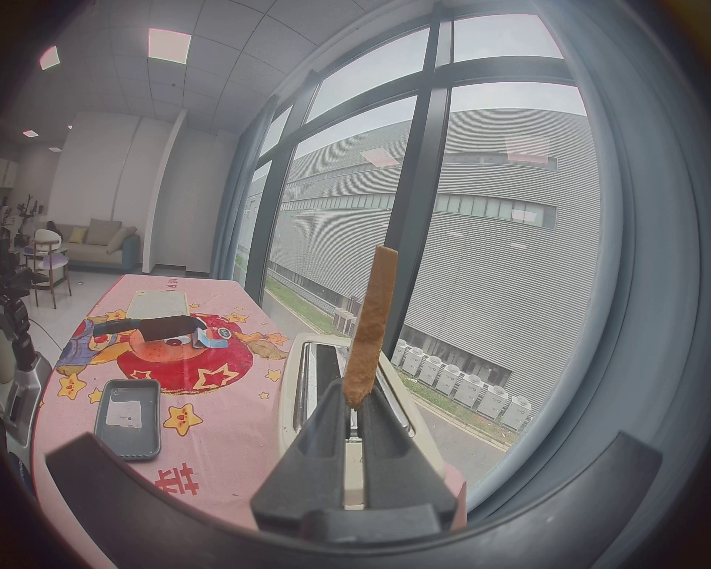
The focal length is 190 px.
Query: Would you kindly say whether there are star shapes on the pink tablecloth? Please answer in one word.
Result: Yes
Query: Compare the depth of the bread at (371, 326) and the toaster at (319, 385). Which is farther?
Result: the toaster
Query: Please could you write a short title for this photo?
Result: Gripper at Work by the Window
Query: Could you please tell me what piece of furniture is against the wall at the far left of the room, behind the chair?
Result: A sofa with cushions
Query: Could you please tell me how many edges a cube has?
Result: 12 edges
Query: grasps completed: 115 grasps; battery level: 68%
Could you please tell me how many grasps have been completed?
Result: 115 grasps
